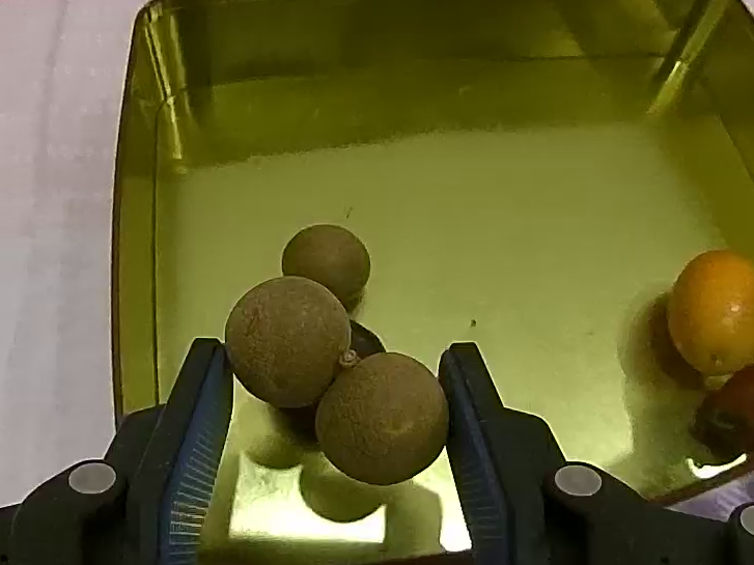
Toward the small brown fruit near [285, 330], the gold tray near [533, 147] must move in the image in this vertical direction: down.
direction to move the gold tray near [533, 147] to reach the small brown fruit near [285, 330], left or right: left
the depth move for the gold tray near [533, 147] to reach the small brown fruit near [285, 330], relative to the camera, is closer
